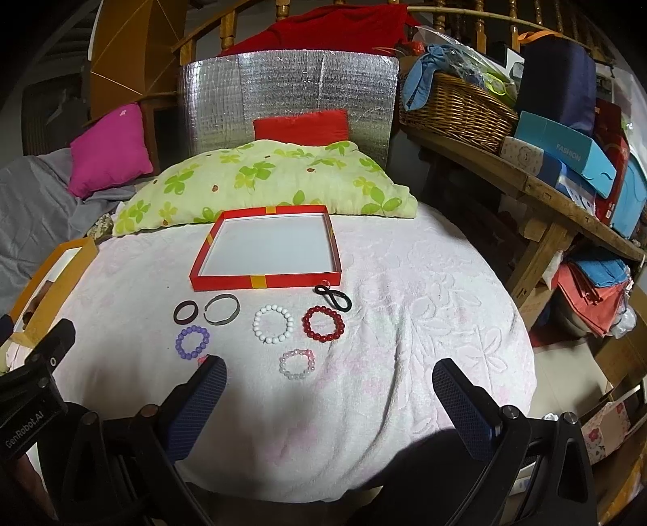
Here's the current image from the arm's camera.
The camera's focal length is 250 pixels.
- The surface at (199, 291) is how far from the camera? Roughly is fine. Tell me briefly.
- The surface at (199, 291) is at a depth of 40cm.
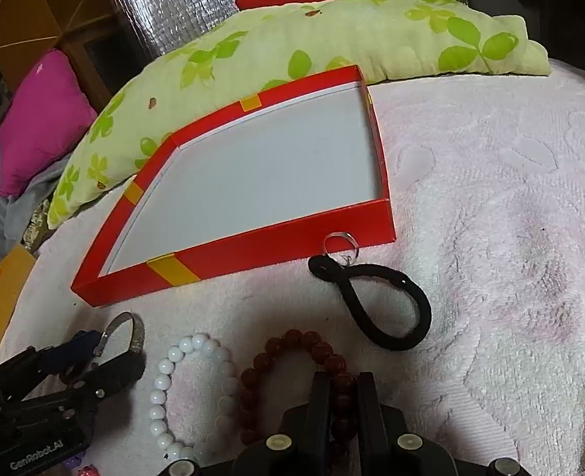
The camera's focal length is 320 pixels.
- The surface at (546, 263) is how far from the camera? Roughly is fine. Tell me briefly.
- The surface at (546, 263) is at a depth of 12cm.
